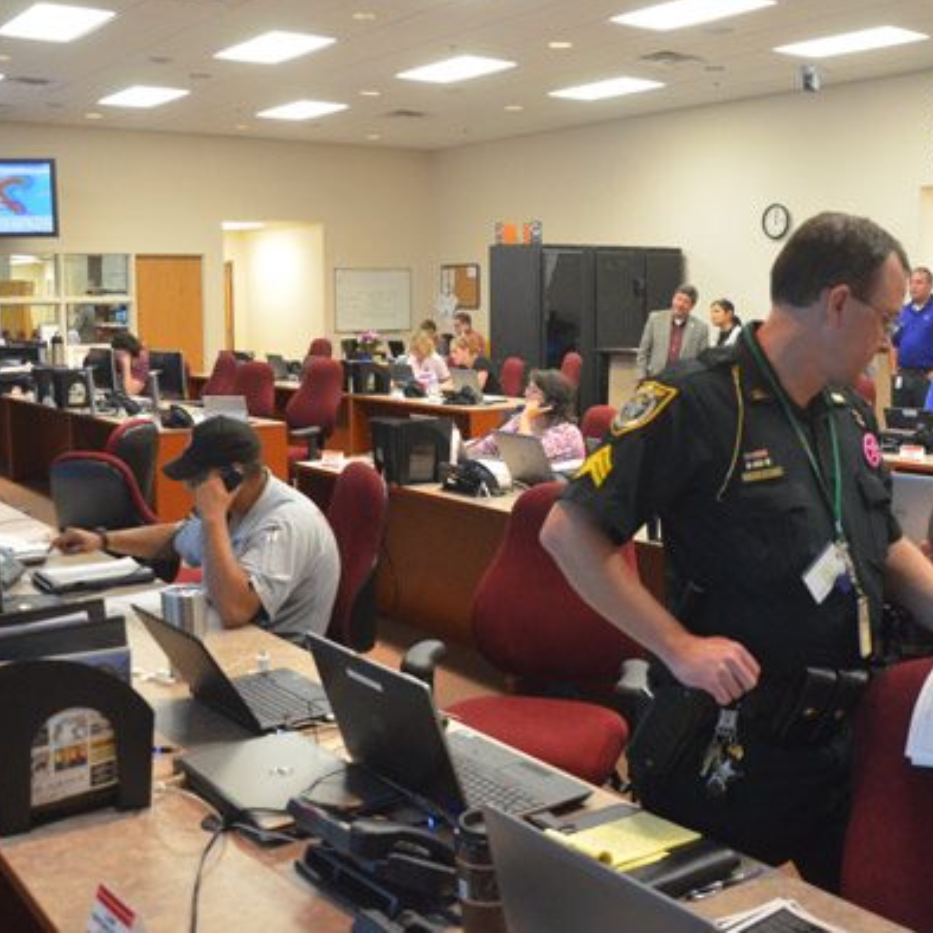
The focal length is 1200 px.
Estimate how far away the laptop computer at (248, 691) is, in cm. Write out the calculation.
Edge pixels: (145, 631), (328, 706)
Physical span: about 39.7 cm
Apparent span = sqrt((328 - 145)^2 + (706 - 631)^2) = 198 px
Distance = focal length * physical span / apparent span = 1200 * 39.7 / 198 = 240.6 cm
